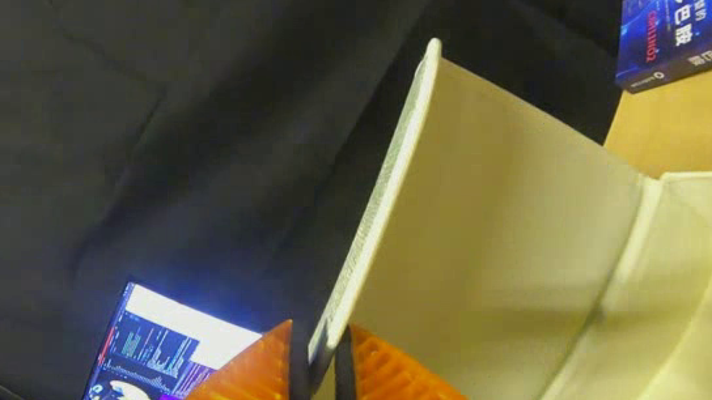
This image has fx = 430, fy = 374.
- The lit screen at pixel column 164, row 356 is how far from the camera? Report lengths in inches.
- About 32.5 in from the camera.
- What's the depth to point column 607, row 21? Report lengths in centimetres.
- 81.1 cm.
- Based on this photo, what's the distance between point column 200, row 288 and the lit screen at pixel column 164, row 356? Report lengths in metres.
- approx 0.211 m
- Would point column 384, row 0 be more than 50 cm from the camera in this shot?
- Yep.
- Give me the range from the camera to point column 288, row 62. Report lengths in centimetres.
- About 87.1 cm.
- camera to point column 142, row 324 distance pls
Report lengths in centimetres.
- It's 81.2 cm away.
